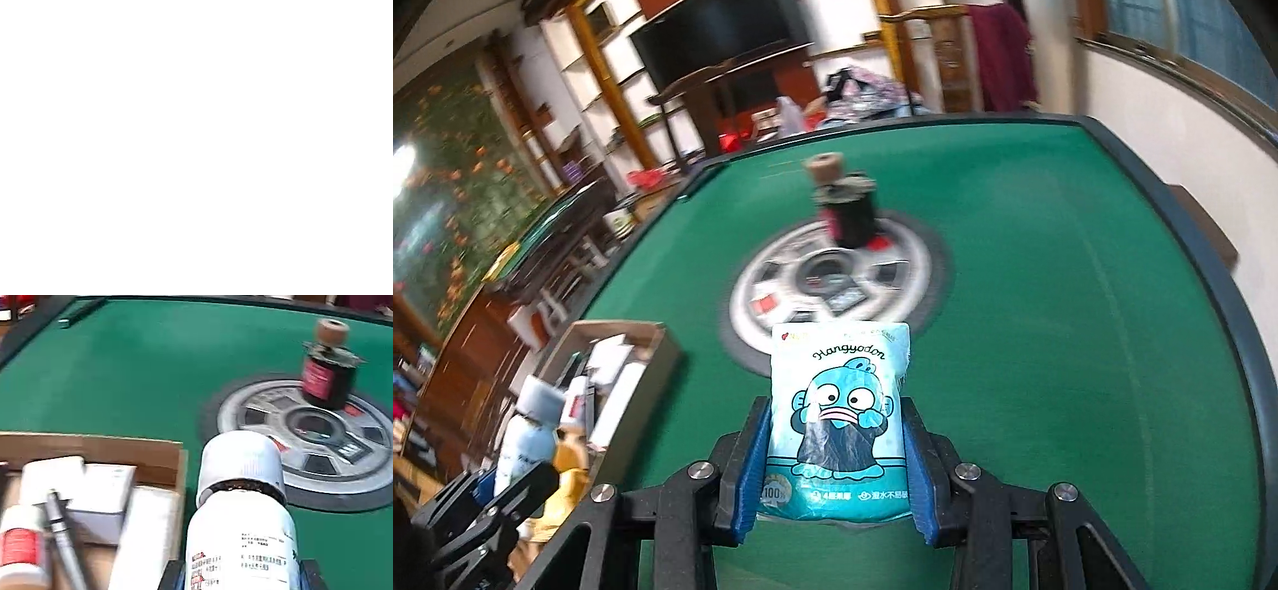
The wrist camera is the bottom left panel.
Q1. How far from the white plastic medicine bottle at (241, 570) is the dark jar at (329, 368)? (in cm) Return JSON.
A1. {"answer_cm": 32.2}

Q2. Give your best guess for how wide the dark jar at (329, 368) is. (in cm) Return JSON.
A2. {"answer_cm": 5.4}

Q3. For my depth test, please say which of the open cardboard box at (68, 443) and the dark jar at (329, 368) is the farther object. Return JSON.
A3. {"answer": "dark jar"}

